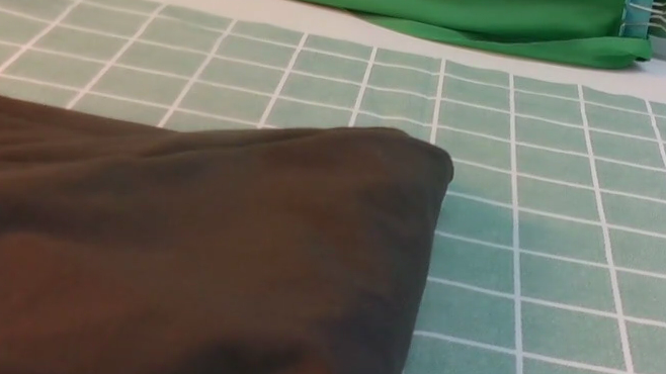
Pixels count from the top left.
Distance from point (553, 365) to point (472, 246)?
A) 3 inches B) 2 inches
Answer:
A)
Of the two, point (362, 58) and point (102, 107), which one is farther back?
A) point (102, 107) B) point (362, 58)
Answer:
B)
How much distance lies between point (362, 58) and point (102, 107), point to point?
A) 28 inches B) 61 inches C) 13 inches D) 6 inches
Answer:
D)
